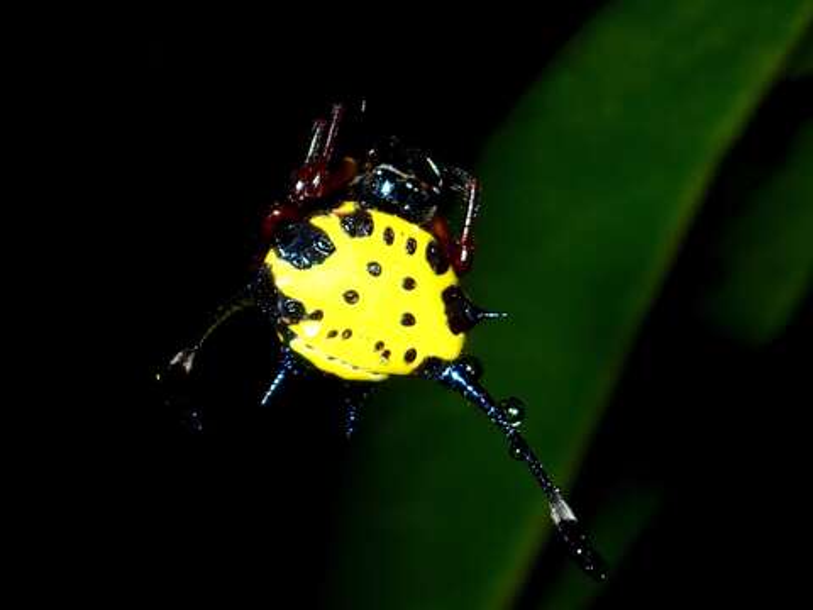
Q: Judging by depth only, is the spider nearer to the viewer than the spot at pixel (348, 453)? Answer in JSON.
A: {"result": true}
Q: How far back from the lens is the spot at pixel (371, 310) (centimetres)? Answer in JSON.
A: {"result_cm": 6.2}
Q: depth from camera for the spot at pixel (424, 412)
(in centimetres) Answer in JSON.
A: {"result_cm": 8.7}
